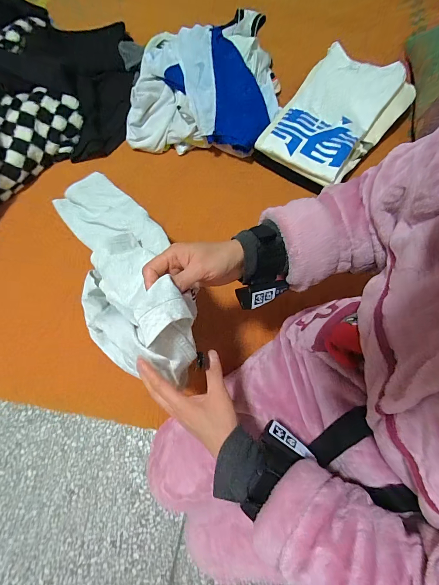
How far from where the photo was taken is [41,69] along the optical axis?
26.55 inches

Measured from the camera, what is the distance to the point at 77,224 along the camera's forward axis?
0.647 m

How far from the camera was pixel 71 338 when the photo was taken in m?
0.580

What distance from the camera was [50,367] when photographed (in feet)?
1.848

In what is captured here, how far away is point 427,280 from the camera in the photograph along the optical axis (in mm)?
241

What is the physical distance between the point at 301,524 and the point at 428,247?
0.259 meters

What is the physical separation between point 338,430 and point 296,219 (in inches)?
9.79

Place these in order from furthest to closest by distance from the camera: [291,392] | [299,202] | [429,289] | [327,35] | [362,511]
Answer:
[327,35] → [291,392] → [299,202] → [362,511] → [429,289]

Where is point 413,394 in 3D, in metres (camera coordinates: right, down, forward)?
(0.136, 0.072, 0.214)

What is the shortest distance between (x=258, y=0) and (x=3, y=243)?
3.982ft

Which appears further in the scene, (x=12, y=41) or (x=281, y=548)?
(x=12, y=41)

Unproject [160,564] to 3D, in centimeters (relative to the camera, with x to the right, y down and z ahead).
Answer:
(-16.2, 74.5, 83.2)

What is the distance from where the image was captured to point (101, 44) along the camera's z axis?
767mm

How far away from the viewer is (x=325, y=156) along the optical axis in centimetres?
65.3

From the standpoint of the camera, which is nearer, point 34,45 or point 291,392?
point 291,392

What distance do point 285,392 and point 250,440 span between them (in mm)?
121

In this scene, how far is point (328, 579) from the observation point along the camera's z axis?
0.242 meters

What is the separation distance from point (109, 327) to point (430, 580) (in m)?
0.442

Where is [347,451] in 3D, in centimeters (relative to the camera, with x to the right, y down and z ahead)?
(14.0, 17.5, 33.3)

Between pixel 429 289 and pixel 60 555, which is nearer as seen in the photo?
pixel 429 289

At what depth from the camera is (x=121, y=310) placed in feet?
1.513

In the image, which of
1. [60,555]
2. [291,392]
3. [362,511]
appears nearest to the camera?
[362,511]

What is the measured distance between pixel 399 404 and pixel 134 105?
0.772 meters
